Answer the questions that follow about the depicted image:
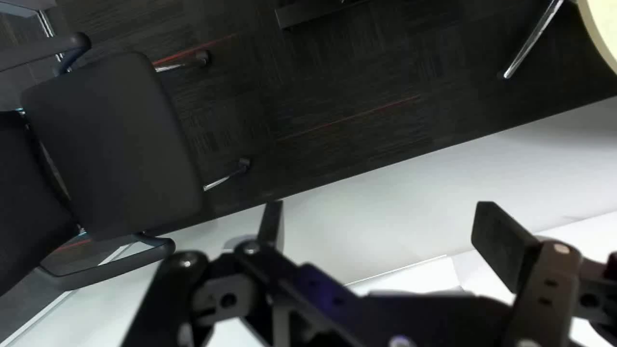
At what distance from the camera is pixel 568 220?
60.8cm

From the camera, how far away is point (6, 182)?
956mm

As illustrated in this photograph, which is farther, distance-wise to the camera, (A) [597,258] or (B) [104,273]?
(B) [104,273]

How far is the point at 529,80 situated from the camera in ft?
4.355

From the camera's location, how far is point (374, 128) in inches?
55.18

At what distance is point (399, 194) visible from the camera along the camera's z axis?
99.6 centimetres

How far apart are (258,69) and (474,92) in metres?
0.832

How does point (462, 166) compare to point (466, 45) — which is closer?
point (462, 166)

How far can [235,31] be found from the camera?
135.1 centimetres

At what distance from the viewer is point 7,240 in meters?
0.908

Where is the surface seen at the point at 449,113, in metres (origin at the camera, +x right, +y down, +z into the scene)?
(0.535, -0.241, 1.370)

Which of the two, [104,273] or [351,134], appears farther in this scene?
[351,134]

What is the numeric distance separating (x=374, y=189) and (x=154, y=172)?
2.182ft

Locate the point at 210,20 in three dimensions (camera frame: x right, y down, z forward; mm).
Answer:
(-382, -589, 1347)

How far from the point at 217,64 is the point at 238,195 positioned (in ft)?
1.769

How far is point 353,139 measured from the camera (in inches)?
55.74

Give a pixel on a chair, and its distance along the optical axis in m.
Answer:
[116,150], 1.040 m

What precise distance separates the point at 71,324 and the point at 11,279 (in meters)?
0.189
